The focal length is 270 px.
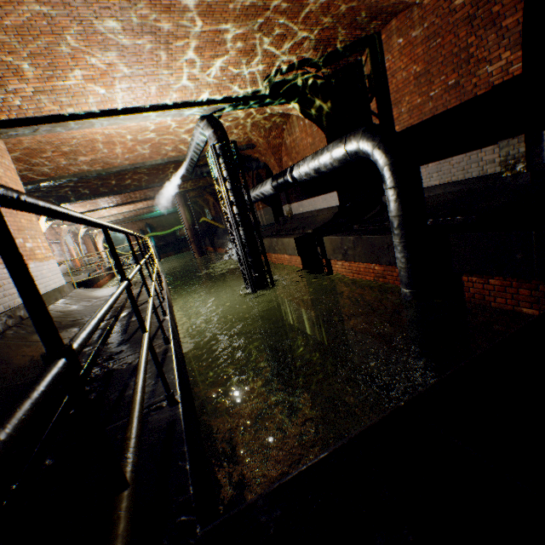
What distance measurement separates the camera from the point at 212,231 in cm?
3566

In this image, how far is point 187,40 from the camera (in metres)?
5.44

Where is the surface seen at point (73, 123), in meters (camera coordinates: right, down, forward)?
(-4.72, -3.55, 6.46)

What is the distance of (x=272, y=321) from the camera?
357 inches

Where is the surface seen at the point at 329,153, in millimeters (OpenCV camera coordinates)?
(1292, -2670, 6125)

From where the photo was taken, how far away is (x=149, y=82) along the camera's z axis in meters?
6.22

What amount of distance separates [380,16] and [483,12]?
242 cm

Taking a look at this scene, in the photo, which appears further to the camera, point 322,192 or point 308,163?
point 322,192

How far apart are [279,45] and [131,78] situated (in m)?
3.46

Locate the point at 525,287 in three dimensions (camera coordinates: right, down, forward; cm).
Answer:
(365, 21, 392)

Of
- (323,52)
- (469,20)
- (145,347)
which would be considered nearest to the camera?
(145,347)

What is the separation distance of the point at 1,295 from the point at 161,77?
547 centimetres

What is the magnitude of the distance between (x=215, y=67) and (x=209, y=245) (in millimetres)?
21998

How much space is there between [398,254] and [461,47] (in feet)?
14.7

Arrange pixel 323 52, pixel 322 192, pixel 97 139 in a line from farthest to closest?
pixel 322 192
pixel 97 139
pixel 323 52

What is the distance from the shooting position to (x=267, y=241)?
1245 cm

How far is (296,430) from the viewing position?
7.92 m

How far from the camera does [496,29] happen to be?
4766mm

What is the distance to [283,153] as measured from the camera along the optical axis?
13.2 m

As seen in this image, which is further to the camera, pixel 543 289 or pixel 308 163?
pixel 308 163

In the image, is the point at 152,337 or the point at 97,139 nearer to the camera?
the point at 152,337

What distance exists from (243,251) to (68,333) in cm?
504

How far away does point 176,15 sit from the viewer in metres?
4.75
